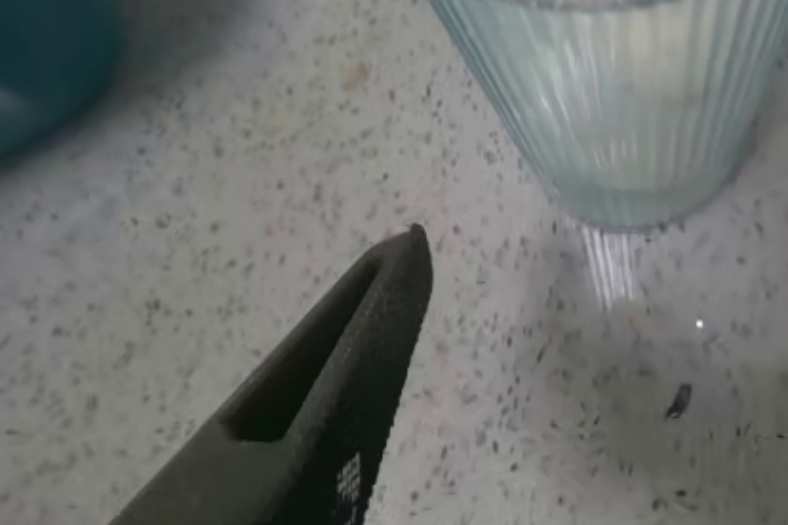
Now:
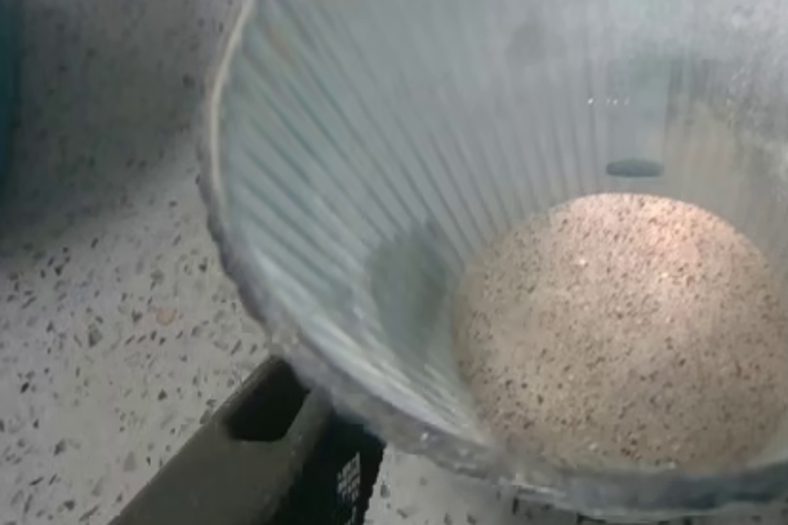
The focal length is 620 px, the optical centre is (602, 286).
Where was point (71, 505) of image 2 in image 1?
[233, 262]
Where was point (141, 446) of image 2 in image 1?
[273, 219]
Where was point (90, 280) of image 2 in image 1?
[205, 111]
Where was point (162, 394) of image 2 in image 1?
[280, 184]
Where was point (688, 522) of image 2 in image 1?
[681, 225]
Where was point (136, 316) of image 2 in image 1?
[246, 132]
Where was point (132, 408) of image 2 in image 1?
[260, 195]
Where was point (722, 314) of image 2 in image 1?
hidden
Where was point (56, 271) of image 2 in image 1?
[177, 106]
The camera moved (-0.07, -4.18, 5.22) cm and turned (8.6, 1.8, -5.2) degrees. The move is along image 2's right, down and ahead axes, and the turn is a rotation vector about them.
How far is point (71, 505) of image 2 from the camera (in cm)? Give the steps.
In image 1: (233, 262)
Lens distortion: too large to triangulate
Depth by eye ≈ 14.7 cm
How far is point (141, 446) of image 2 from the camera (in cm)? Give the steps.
In image 1: (273, 219)
Lens distortion: small
Without the rotation = (273, 219) rotated by (-8.6, -1.8, 5.2) degrees = (254, 281)
Disparity in y = 281 - 446 = -165 px
Pixels from centre = 281 - 286 = -5 px
Depth = (focal length * move down - pixels from centre * move ahead) / disparity = (620 * (-4.18) - (-5) * 5.22) / (-165) = (-2591.6 - (-26.1)) / (-165) = -2565.5 / (-165) = 15.5 cm
